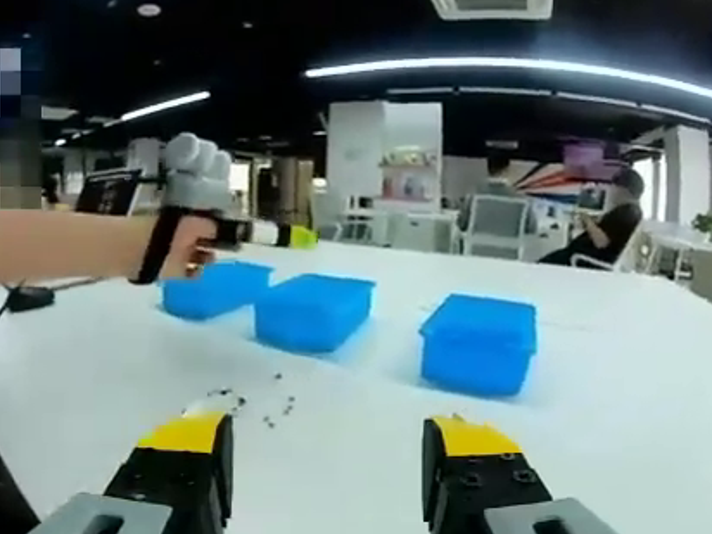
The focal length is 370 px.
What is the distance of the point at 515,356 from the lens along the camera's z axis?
1.051ft

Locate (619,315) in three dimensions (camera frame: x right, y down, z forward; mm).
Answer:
(502, 96, 555)

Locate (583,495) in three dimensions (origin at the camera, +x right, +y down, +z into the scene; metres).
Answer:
(0.163, 0.161, 0.182)

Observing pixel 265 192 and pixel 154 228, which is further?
pixel 265 192

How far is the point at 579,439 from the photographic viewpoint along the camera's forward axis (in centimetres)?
24.4

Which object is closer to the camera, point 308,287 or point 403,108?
point 308,287

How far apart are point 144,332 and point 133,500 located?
43.8 centimetres

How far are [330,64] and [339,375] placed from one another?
158.81 inches

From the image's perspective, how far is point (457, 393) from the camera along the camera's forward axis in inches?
13.29

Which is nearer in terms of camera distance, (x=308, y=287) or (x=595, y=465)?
(x=595, y=465)

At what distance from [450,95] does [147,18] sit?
3976mm

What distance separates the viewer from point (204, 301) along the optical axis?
1.612 feet

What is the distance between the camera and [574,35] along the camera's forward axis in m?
2.293

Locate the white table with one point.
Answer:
(629, 436)

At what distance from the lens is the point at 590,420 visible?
0.268 metres

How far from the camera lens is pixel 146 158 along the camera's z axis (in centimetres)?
415.7

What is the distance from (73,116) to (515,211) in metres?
5.575

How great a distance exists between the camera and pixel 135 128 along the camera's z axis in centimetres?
408.5
